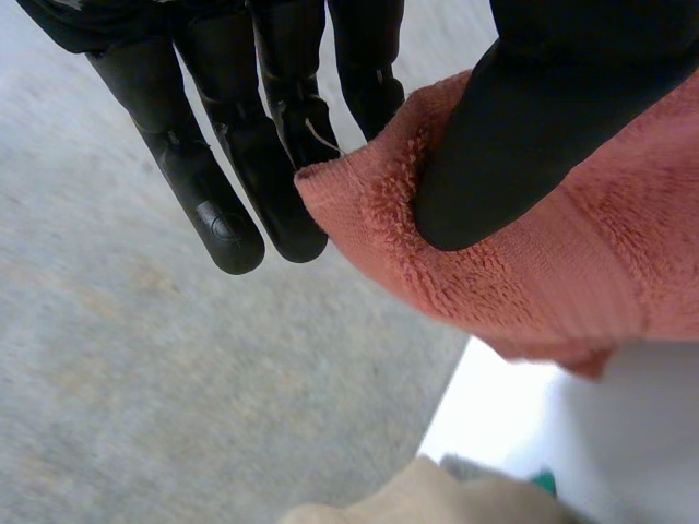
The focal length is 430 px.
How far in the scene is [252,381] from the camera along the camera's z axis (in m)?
0.531

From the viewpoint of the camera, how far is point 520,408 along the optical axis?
1.397 feet

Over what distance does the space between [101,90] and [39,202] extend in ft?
0.528

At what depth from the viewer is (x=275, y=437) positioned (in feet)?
1.732

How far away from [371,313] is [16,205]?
44.7cm

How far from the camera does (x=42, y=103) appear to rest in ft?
1.703

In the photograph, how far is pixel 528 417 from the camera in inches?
16.10

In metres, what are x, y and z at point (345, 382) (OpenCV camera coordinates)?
(-0.006, 0.153, 0.560)

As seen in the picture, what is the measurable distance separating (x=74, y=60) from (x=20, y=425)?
44.0 centimetres

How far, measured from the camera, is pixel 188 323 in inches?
20.57

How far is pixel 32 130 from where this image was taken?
1.678ft

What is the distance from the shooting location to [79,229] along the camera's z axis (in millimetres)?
508

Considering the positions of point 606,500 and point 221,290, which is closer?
point 606,500

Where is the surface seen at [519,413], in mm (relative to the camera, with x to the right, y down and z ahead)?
(168, 147, 424)

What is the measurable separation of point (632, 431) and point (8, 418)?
1.962 feet
